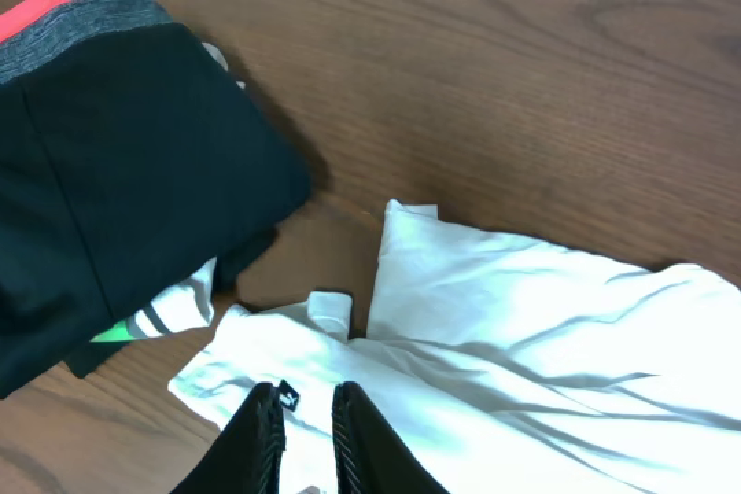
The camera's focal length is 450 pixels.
Does the direction the gripper faces take it within 5 centimeters of the fabric @ (x=102, y=170)?

no

What is the remaining forward travel for the fingers to reach the fabric @ (x=102, y=170)? Reply in plain English.

Moving straight along its axis, the tool tip reaches the level of the fabric @ (x=102, y=170) after 15.8 centimeters.

